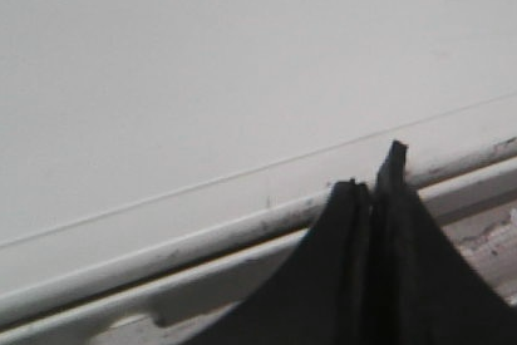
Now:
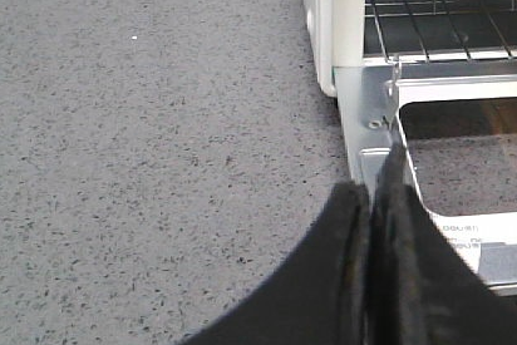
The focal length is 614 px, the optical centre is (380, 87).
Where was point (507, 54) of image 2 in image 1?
out of view
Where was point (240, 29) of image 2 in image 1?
out of view
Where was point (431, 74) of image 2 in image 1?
out of view
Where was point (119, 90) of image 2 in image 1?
out of view
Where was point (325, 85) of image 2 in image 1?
out of view
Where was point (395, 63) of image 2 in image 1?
out of view
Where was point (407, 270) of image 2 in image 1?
on the gripper
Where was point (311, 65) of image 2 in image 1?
out of view
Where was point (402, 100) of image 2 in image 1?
out of view
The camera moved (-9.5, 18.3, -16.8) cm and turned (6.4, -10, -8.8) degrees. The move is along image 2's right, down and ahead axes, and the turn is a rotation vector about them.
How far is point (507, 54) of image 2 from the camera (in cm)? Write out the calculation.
Match in image 1: out of view, so can't triangulate
Estimated depth ≈ 39.6 cm
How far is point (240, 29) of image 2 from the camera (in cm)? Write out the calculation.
Match in image 1: out of view, so can't triangulate
Estimated depth ≈ 49.2 cm
